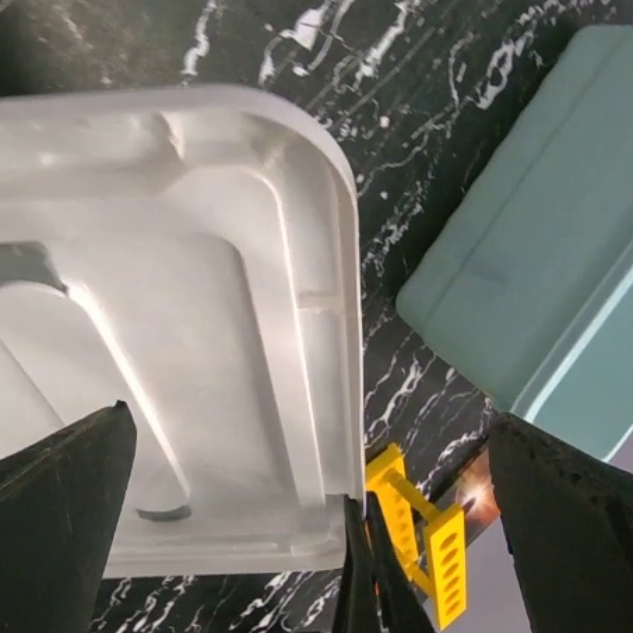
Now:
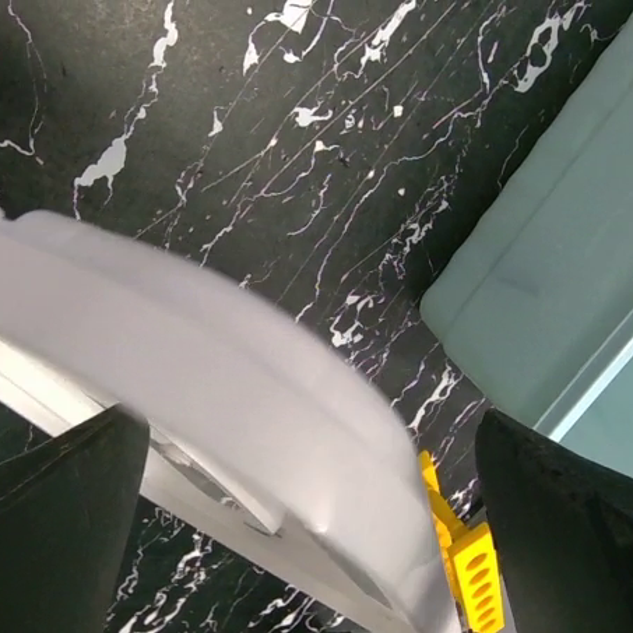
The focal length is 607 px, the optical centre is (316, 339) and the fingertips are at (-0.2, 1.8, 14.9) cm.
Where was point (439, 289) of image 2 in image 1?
[414, 285]
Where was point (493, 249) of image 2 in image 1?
[464, 246]
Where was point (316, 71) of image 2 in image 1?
[320, 84]
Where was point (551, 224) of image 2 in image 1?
[514, 223]
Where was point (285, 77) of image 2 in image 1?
[295, 88]
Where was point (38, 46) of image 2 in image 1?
[89, 49]
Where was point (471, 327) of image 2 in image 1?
[449, 316]
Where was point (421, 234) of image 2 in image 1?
[398, 234]
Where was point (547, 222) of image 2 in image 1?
[510, 222]
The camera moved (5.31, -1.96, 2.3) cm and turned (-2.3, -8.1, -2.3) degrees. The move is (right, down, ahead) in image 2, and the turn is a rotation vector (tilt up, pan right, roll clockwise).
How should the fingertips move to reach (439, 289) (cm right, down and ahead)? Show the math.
Same point in image 1: (414, 285)
Lens distortion: small
With the camera's turn undone = (414, 285) rotated by (2.3, 8.1, 2.3) degrees = (508, 264)
Parallax in x = 508 - 439 = 69 px
Pixels from centre = 508 - 316 = 192 px
Depth = (focal length * move right - pixels from centre * move ahead) / parallax = (607 * 5.31 - 192 * 2.3) / 69 = (3223.17 - 441.6) / 69 = 2781.57 / 69 = 40.3 cm
Right of the camera = (x - centre x) * depth / focal length = (439 - 316) * 40.3 / 607 = 8.2 cm
Down from the camera = (y - centre y) * depth / focal length = (289 - 339) * 40.3 / 607 = -3.3 cm
Offset = (right, down, depth) - fingertips = (8.2, -3.3, 40.3) - (-0.2, 1.8, 14.9) = (8.4, -5.1, 25.4) cm
Is that point where the fingertips would close? no
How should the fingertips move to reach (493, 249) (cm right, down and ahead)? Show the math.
Same point in image 1: (464, 246)
Lens distortion: small
With the camera's turn undone = (464, 246) rotated by (2.3, 8.1, 2.3) degrees = (565, 224)
Parallax in x = 565 - 493 = 72 px
Pixels from centre = 565 - 316 = 249 px
Depth = (focal length * move right - pixels from centre * move ahead) / parallax = (607 * 5.31 - 249 * 2.3) / 72 = (3223.17 - 572.7) / 72 = 2650.47 / 72 = 36.8 cm
Right of the camera = (x - centre x) * depth / focal length = (493 - 316) * 36.8 / 607 = 10.7 cm
Down from the camera = (y - centre y) * depth / focal length = (249 - 339) * 36.8 / 607 = -5.5 cm
Offset = (right, down, depth) - fingertips = (10.7, -5.5, 36.8) - (-0.2, 1.8, 14.9) = (10.9, -7.3, 21.9) cm
Is that point where the fingertips would close? no
